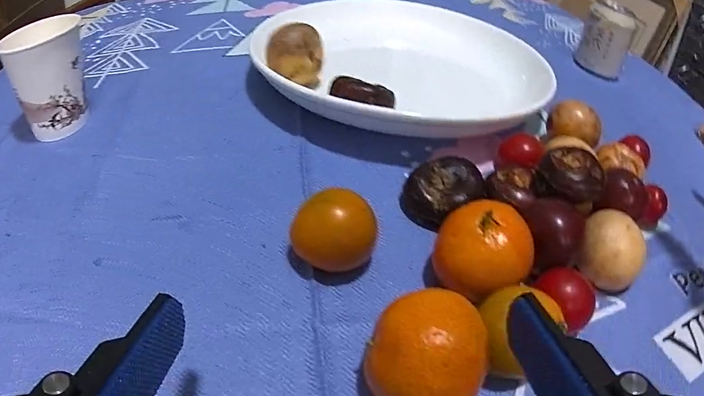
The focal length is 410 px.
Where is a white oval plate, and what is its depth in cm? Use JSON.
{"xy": [484, 128], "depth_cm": 24.1}
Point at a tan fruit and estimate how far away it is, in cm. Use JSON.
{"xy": [295, 52], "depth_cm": 28.5}
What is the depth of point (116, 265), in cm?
17.8
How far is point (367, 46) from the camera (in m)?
0.381
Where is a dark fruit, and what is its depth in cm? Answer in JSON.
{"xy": [362, 92], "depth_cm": 24.7}
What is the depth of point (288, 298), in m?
0.175
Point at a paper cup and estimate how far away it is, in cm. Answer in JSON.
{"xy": [47, 79], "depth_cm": 22.5}
